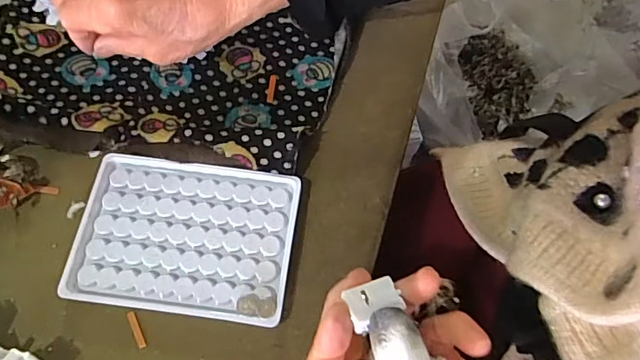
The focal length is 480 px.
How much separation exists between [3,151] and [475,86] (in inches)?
36.23

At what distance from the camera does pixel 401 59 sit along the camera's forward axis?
1.218 feet

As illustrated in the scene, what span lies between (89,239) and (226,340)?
0.344ft

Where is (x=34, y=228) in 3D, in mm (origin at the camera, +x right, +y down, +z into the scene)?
(-182, 31, 308)

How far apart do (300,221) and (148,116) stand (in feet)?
0.426

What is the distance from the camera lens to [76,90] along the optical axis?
34.1 centimetres

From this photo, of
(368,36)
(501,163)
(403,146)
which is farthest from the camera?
(501,163)

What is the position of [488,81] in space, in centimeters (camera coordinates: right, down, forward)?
(35.9, -20.9, 102.8)

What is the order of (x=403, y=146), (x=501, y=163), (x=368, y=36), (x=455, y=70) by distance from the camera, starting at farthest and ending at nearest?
(x=455, y=70)
(x=501, y=163)
(x=368, y=36)
(x=403, y=146)

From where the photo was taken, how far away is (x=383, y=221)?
0.316 meters

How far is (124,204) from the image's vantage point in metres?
0.307

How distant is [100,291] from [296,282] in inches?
4.55

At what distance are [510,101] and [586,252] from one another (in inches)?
33.21

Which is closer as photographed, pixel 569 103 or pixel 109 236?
pixel 109 236

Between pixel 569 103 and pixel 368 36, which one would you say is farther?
pixel 569 103

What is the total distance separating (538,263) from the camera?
0.831ft

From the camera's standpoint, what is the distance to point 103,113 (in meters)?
0.331

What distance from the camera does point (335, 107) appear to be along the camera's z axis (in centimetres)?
35.1

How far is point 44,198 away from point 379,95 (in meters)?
0.240

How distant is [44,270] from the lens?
29.8 centimetres

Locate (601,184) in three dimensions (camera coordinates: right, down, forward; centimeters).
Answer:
(15.7, 0.2, 27.0)

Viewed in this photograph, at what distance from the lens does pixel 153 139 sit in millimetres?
319

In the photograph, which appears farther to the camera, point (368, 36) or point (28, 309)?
point (368, 36)
